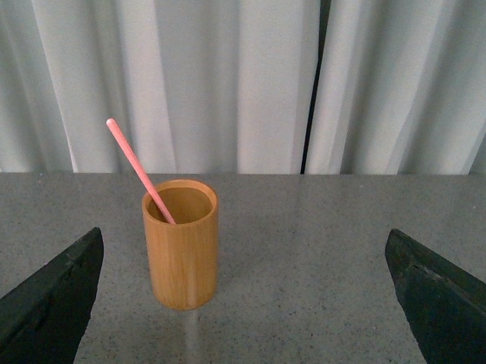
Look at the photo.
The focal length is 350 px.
Lining my fingers up with the holder @ (x=182, y=243) takes a sideways move of 3.6 cm to the left.
Measured along the approach axis, the fingertips are short of the holder @ (x=182, y=243) by 17.4 cm.
